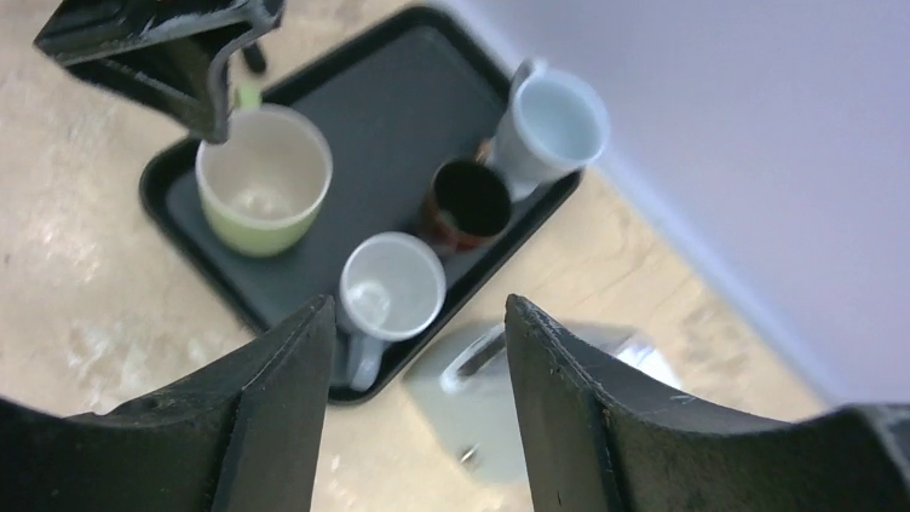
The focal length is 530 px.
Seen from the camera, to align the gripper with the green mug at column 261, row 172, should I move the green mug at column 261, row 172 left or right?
Right
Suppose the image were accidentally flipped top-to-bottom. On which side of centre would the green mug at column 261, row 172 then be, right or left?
Left
